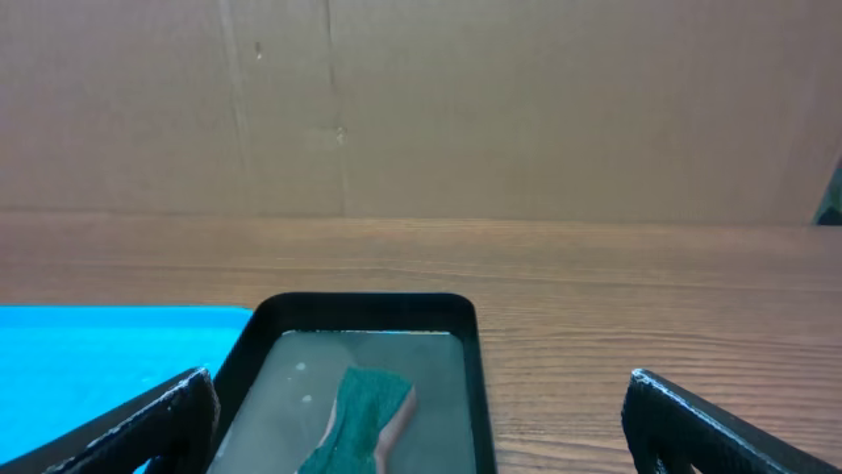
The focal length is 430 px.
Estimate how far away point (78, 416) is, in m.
0.312
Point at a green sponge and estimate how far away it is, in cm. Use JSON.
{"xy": [375, 395], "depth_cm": 28.6}
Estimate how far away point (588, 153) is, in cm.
57.8
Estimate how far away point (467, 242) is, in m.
0.561
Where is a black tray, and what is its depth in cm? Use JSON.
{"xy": [294, 311], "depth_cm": 38.7}
